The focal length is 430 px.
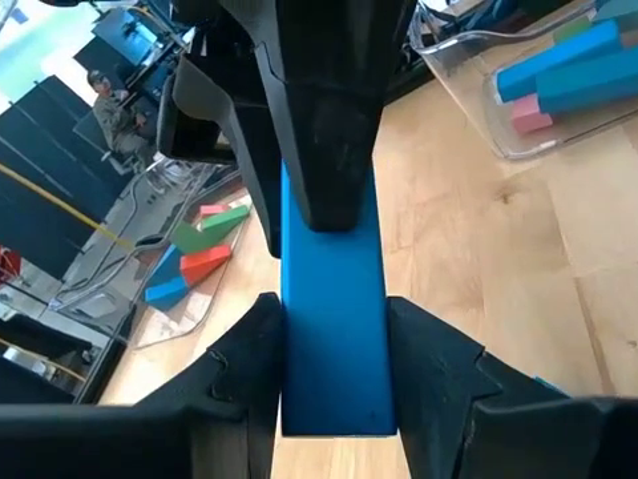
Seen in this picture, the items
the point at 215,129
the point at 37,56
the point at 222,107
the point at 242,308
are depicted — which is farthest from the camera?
the point at 37,56

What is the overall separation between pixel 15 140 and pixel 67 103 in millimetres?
584

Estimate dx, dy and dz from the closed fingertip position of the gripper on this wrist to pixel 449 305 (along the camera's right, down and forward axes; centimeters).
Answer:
(7.6, 2.0, 15.9)

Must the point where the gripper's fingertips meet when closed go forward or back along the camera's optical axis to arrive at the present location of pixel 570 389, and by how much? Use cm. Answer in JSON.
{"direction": "forward", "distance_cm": 8.8}

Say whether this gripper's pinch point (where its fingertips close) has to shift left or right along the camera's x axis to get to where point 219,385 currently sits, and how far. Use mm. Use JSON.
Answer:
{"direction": "left", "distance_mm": 18}

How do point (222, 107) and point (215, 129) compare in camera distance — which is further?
point (215, 129)

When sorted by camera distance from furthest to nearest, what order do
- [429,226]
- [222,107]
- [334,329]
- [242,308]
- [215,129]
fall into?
[242,308], [429,226], [215,129], [222,107], [334,329]

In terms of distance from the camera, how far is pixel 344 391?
0.299ft

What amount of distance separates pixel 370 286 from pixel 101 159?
465.9 cm

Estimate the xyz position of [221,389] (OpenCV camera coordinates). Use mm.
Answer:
(-14, 21, 61)

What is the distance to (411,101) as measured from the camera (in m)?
0.483

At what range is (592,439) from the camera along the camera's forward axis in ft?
0.134

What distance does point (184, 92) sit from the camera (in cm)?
15.1

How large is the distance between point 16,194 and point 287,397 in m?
4.543

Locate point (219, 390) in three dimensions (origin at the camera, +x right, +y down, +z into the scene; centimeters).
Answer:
(-1.4, 2.1, 6.0)

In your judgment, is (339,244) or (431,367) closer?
(431,367)

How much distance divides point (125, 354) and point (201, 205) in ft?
0.699

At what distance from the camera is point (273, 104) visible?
0.355 feet

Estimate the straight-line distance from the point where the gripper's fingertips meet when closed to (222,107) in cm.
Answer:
8.1

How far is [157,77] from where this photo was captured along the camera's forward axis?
4229mm

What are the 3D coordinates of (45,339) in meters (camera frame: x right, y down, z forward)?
(-1.618, 0.594, 2.440)

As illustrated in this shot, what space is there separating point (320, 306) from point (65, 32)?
491.7 centimetres

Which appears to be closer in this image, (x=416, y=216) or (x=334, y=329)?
(x=334, y=329)

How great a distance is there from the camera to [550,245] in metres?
0.253

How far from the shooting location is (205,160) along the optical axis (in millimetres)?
211

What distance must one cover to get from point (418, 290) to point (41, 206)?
441.7 centimetres

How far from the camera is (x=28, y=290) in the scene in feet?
11.669
